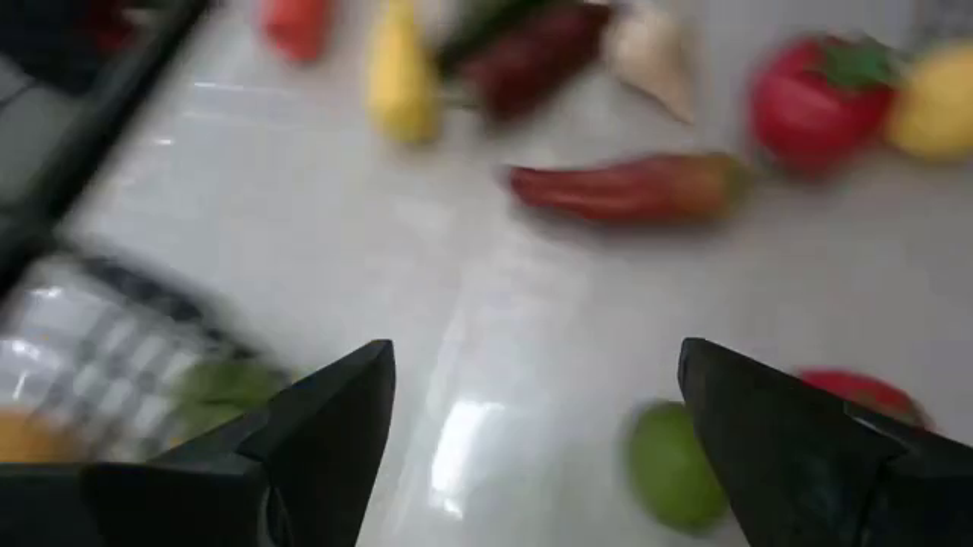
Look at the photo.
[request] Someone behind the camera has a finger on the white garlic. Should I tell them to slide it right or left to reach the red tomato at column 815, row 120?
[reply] Right.
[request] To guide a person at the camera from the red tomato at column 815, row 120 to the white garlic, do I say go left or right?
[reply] Left.
